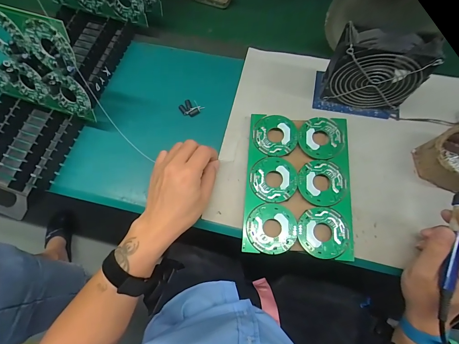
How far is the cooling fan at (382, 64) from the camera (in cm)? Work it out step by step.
Edge pixels: (329, 62), (443, 62)
Physical size ≈ 16.3 cm
Size in the image = 443 − 329 = 114 px
Focal length ≈ 270 px
Distance = focal length × physical size ÷ size in the image = 270 × 16.3 ÷ 114 = 38.6 cm
